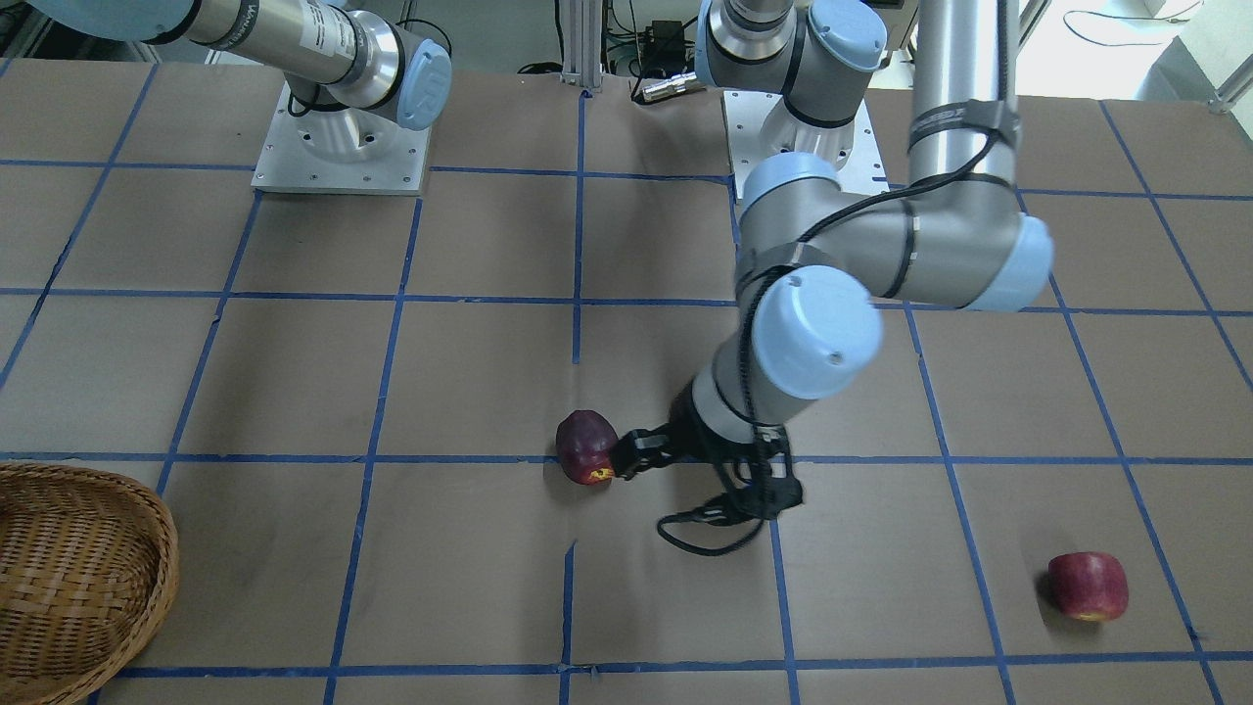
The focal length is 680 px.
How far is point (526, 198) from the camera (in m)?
1.06
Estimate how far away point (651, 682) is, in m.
0.73
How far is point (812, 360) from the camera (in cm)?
41.8
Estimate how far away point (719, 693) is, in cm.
72.7
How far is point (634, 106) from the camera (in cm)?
116.4
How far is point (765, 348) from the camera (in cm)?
43.9
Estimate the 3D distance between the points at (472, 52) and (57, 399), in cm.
178.2
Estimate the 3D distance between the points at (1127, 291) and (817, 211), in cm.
82.5
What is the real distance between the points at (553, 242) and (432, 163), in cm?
25.4
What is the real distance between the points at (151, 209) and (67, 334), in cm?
22.6
